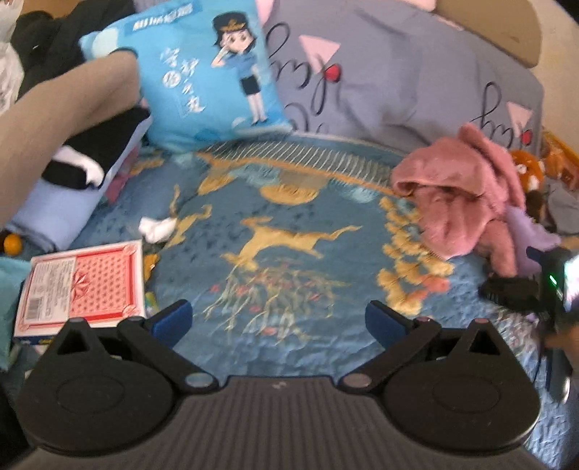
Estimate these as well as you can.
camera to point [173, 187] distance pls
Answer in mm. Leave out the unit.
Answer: 467
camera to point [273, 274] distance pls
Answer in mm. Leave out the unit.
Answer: 319
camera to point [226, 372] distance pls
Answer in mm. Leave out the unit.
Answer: 224
